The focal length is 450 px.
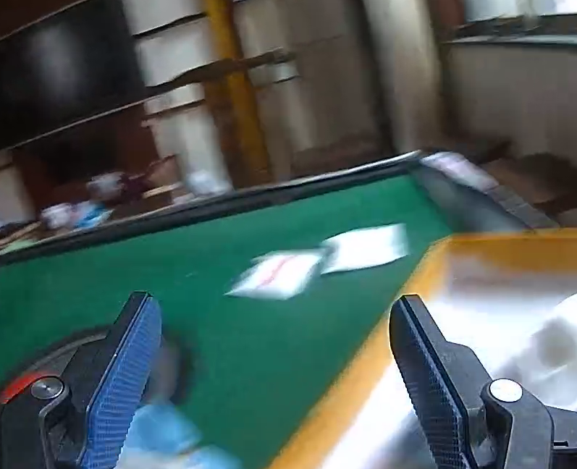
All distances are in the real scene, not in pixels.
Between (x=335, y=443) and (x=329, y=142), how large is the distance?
2221 mm

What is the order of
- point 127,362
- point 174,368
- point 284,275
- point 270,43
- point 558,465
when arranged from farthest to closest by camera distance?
point 270,43 → point 284,275 → point 174,368 → point 127,362 → point 558,465

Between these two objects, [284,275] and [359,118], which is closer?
[284,275]

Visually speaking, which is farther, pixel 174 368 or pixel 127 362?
pixel 174 368

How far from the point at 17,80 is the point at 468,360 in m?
2.796

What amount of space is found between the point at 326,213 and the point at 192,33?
199.7 cm

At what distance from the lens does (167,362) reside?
1.251 feet

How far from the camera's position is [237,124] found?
4.557 ft

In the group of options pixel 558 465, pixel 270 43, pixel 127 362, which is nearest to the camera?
pixel 558 465

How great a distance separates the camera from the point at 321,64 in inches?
87.22

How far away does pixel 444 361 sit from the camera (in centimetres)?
8.6

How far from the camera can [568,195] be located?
1.064 meters

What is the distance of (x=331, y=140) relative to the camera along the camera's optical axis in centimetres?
236.0

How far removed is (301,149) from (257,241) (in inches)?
72.42

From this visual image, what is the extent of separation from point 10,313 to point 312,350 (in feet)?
1.513

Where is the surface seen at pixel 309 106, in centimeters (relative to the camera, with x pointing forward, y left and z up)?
(228.5, -11.3, 67.5)

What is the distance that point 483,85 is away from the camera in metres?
1.666

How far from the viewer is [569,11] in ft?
3.869

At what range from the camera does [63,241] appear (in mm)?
780

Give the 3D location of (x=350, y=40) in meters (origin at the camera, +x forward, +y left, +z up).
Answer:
(2.163, -0.333, 1.009)

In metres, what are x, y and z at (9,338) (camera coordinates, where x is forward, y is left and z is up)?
(0.476, 0.350, -0.140)

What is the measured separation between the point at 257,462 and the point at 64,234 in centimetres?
69.0
